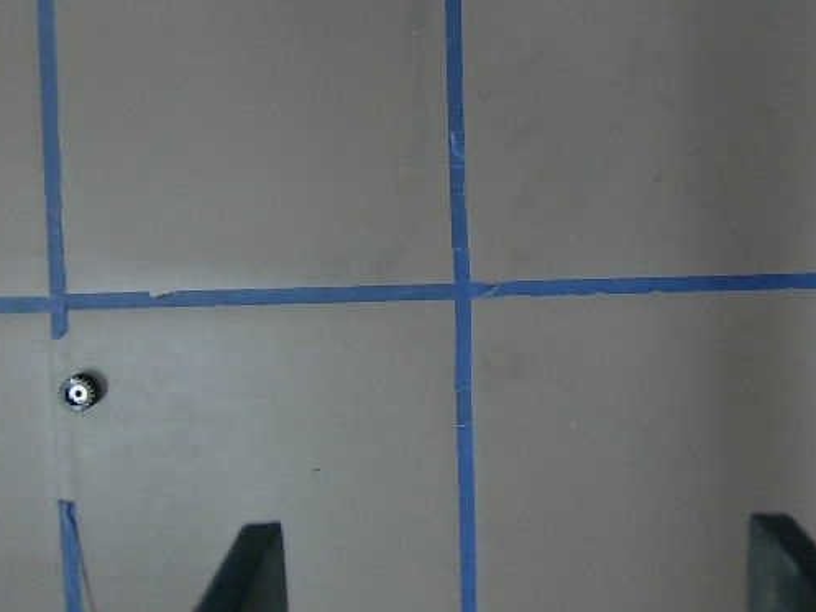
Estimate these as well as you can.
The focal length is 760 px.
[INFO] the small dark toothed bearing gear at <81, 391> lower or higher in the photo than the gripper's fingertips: higher
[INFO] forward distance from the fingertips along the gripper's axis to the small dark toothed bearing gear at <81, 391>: 29.7 cm
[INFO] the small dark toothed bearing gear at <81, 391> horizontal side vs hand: left
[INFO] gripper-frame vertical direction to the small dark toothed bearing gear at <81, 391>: down
